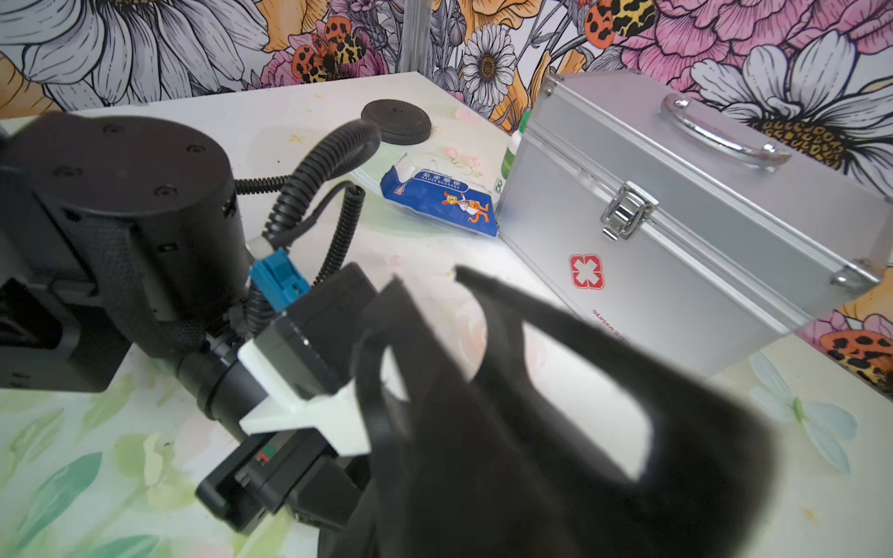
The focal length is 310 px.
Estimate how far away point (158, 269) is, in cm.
12.8
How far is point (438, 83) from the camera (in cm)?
68.2
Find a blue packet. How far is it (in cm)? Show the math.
Pixel: (429, 192)
Edges: (385, 175), (495, 219)
Size in the image = √((495 − 385)² + (219 − 175)²) = 118 px
True size ≈ 13.4 cm
Distance = focal length × true size ÷ size in the image = 310 × 13.4 ÷ 118 = 35.2 cm
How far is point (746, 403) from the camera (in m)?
0.306
